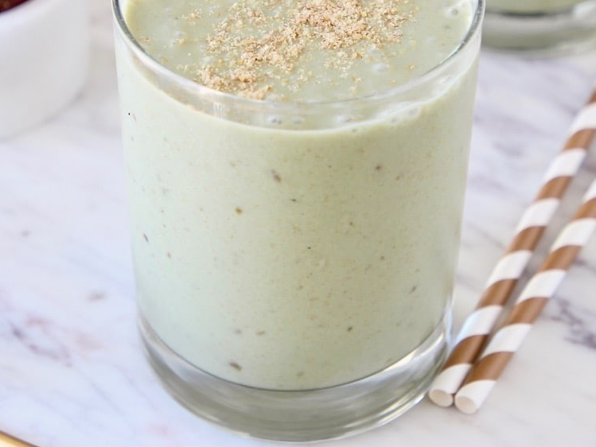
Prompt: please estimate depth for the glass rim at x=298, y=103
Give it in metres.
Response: Around 0.396 metres.

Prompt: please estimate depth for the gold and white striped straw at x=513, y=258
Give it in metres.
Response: Around 0.495 metres.

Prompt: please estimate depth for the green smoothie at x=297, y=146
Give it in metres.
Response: Around 0.403 metres.

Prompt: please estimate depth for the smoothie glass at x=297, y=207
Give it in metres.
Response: Around 0.412 metres.

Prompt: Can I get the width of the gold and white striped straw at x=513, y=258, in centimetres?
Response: Around 0.6 centimetres.

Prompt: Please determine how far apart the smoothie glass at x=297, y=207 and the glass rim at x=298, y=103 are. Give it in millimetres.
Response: Around 27 millimetres.

